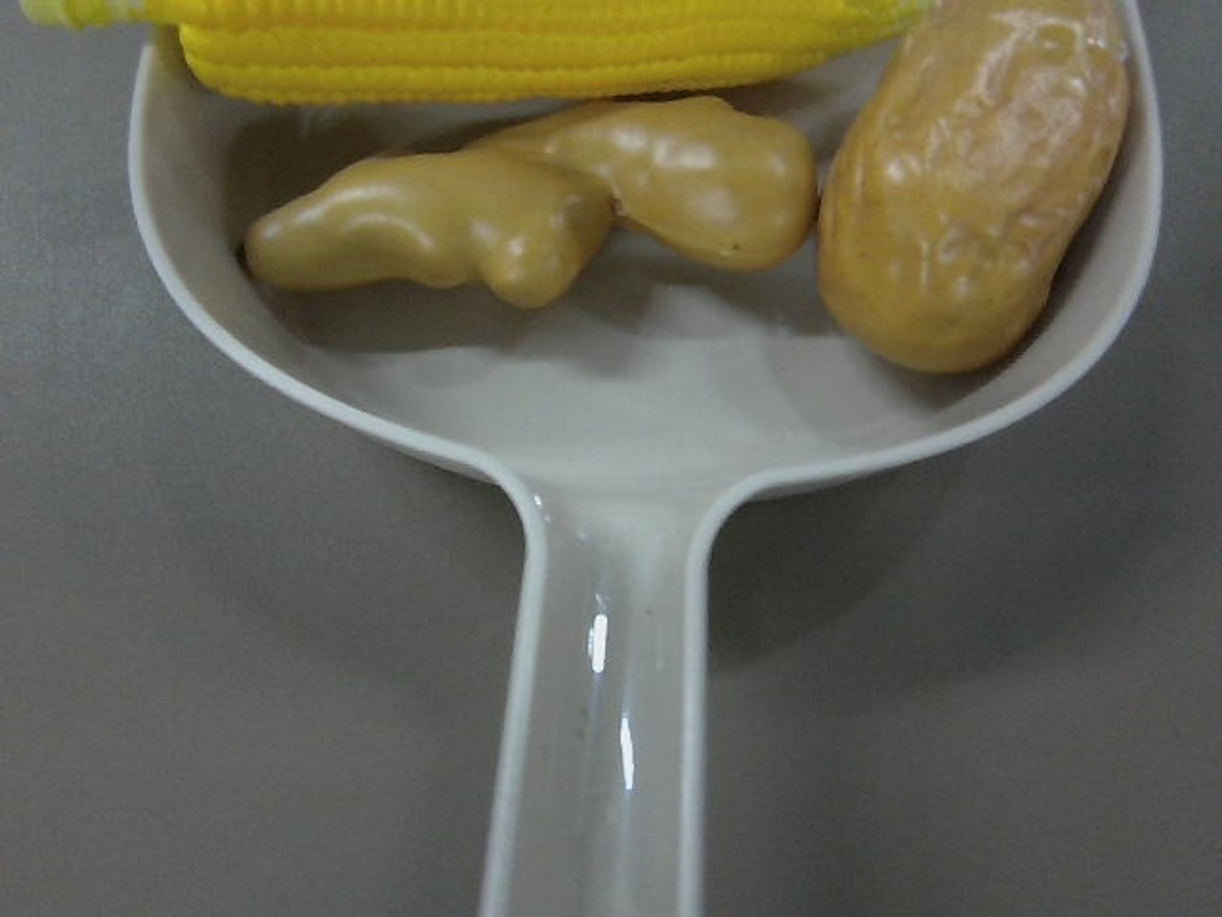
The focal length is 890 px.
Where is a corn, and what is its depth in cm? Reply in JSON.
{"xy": [287, 52], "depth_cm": 18.9}
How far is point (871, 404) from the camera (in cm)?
22.3
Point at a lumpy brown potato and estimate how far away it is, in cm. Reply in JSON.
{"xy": [969, 172], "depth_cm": 18.1}
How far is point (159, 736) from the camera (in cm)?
20.5
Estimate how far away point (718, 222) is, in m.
0.206
